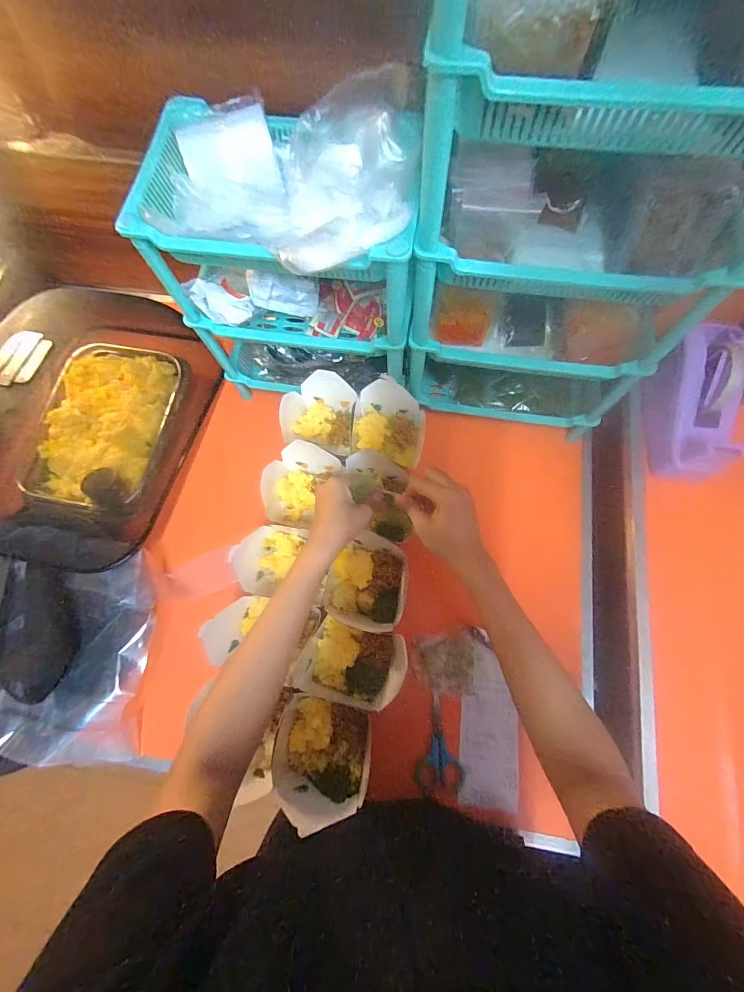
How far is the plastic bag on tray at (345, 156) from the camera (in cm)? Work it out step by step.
Edges: (362, 71), (333, 269)
Real size ≈ 20.4 cm
Apparent size = √((362 - 333)² + (269 - 71)²) = 200 px
Focal length ≈ 390 px
Distance from the camera = focal length · real size / apparent size = 390 · 20.4 / 200 = 39.8 cm
